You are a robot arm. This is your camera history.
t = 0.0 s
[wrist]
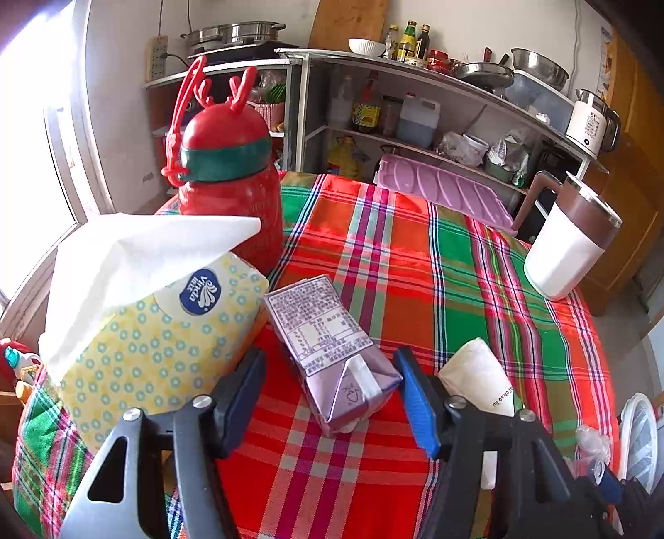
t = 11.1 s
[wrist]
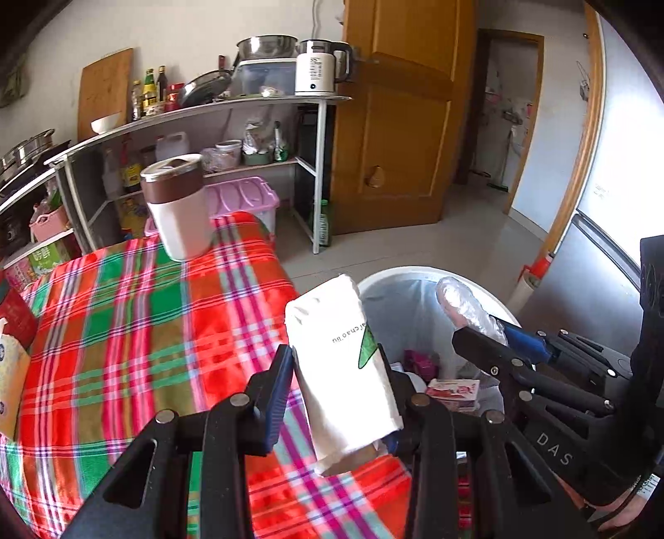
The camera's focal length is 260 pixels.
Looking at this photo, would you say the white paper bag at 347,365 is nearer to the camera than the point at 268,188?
yes
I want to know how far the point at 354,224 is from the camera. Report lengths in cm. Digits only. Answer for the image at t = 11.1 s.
134.8
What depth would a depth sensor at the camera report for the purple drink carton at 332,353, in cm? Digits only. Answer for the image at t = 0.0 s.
10.2
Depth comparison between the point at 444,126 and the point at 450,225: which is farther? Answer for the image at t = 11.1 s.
point at 450,225
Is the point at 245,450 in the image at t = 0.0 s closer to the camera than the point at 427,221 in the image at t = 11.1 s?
yes
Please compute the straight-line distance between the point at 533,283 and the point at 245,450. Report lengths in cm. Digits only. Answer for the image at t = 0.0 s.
32.5
